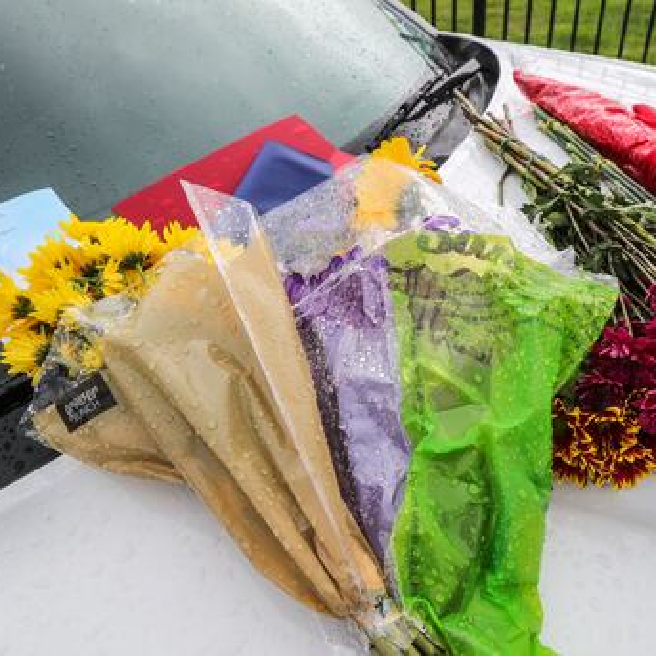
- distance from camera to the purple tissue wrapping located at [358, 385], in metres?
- It's 0.63 metres away.
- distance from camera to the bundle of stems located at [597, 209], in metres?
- It's 0.84 metres away.
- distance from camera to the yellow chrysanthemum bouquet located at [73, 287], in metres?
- It's 0.64 metres away.
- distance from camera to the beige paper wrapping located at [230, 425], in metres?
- It's 0.60 metres away.
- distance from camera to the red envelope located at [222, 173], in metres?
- It's 0.83 metres away.
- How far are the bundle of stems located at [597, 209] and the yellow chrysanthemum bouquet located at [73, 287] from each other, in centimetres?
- Around 48 centimetres.
